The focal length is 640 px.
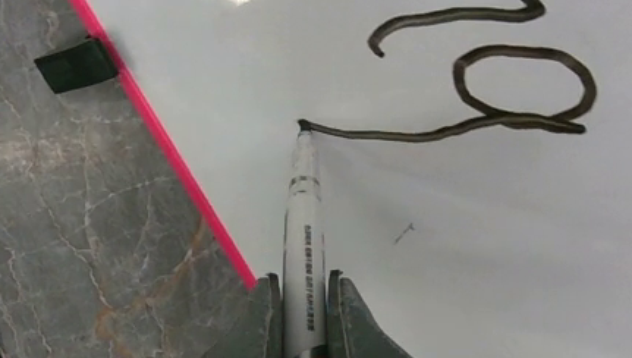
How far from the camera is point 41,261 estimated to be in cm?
24.5

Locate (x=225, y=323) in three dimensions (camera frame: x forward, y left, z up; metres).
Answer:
(0.269, 0.039, -0.062)

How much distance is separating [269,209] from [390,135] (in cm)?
5.5

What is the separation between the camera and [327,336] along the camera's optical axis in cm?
10.4

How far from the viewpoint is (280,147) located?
0.659 ft

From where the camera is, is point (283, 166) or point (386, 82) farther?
point (283, 166)

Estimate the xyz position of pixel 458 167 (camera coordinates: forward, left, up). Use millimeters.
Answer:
(179, -40, 3)

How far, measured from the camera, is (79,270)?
0.818ft

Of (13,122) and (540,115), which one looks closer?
(540,115)

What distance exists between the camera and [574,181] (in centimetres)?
16.7

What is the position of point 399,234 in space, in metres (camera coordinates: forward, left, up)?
(0.199, -0.026, -0.018)

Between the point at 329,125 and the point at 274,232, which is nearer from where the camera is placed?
the point at 329,125

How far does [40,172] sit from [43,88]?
31 mm

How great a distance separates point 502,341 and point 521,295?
0.82 inches

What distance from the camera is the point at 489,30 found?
156 mm

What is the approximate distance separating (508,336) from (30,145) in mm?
181

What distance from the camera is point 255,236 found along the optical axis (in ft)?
0.735

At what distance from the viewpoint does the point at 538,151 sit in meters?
0.167

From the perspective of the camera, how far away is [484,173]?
0.580 feet

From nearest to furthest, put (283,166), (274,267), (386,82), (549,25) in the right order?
(549,25)
(386,82)
(283,166)
(274,267)

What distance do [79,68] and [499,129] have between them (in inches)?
5.11

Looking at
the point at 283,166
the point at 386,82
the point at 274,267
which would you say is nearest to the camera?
the point at 386,82
